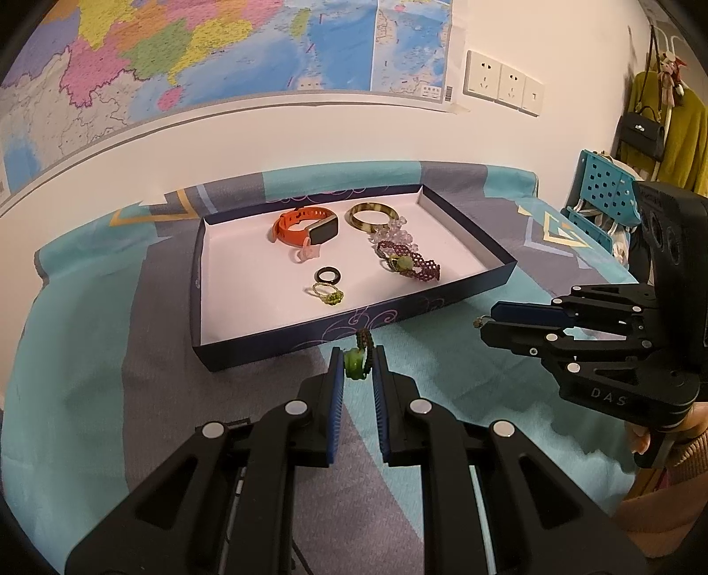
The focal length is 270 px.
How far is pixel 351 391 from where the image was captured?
0.571ft

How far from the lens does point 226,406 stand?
155mm

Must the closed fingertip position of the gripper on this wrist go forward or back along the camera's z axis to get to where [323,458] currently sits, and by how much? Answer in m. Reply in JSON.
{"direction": "back", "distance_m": 0.068}

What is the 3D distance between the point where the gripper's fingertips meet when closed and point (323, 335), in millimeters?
66

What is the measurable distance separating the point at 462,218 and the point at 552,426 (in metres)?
0.251

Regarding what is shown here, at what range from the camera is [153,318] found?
0.649ft

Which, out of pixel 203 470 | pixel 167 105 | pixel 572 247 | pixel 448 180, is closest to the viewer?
pixel 203 470

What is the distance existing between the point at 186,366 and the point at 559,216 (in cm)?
63.4

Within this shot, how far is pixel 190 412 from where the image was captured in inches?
5.74

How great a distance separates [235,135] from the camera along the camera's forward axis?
0.971ft

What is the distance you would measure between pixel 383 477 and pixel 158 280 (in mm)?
273

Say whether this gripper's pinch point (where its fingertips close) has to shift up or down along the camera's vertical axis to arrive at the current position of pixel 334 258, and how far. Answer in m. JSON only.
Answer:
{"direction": "up", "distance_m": 0.062}

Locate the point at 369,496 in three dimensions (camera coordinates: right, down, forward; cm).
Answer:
(0.8, 12.1, 12.1)

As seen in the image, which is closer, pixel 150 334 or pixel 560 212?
pixel 150 334

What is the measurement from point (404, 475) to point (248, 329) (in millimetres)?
155

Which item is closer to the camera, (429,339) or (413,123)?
(429,339)

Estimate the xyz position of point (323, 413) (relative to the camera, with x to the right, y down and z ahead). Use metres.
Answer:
(-0.010, 0.039, 0.076)

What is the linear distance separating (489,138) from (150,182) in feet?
1.962

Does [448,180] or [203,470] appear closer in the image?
[203,470]

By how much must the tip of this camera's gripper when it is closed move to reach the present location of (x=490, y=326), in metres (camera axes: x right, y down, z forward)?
(0.086, -0.009, 0.027)

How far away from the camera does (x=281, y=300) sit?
0.744 ft

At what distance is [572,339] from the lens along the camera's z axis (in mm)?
114

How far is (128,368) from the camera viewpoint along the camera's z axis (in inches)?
6.17

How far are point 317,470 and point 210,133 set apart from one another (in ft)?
1.247

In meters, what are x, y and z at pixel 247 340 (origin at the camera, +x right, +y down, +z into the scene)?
(-0.070, 0.035, 0.163)

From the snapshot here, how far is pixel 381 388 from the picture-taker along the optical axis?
0.090 metres

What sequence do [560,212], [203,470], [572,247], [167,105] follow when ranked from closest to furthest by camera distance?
[203,470]
[167,105]
[572,247]
[560,212]
